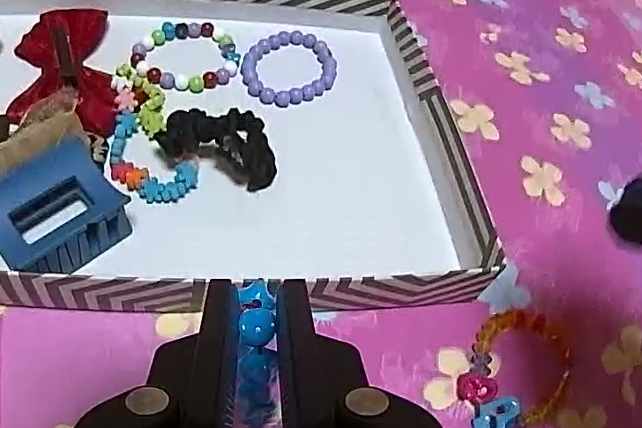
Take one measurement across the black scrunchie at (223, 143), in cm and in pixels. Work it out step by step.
Physical size ≈ 6.2 cm
Edge pixels: (167, 123), (275, 160)
Size in the image = √((275 − 167)² + (160 − 123)²) = 114 px
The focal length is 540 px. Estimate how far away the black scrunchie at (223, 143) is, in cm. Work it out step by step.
Depth = focal length × physical size / size in the image = 540 × 6.2 / 114 = 29.4 cm
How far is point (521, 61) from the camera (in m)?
0.421
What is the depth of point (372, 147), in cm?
32.5
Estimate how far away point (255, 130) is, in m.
0.306
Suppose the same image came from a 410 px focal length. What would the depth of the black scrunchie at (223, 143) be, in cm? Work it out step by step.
Depth = focal length × physical size / size in the image = 410 × 6.2 / 114 = 22.3 cm
